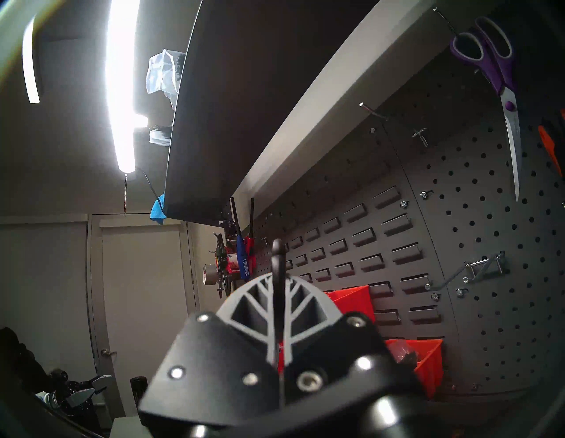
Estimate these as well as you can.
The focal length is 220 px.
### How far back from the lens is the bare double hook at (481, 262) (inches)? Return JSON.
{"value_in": 9.4}

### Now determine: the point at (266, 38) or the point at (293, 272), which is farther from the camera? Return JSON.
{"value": "point at (293, 272)"}

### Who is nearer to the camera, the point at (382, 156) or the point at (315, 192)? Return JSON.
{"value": "point at (382, 156)"}

